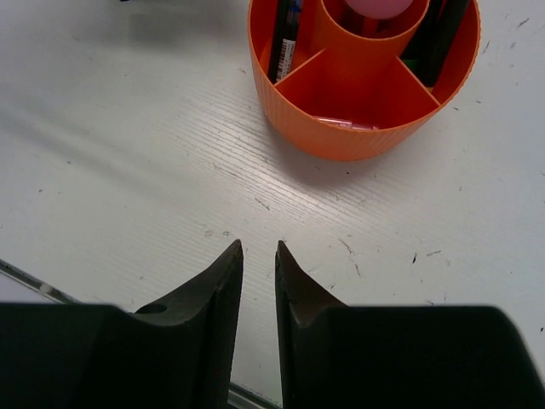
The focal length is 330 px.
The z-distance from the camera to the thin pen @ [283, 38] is 0.236 meters.
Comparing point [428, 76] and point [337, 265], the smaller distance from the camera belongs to point [428, 76].
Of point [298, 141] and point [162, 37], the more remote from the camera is point [162, 37].
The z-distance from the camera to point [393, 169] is 0.294 meters.
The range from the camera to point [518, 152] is 0.295 meters.
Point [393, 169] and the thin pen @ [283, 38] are 0.144 meters apart.
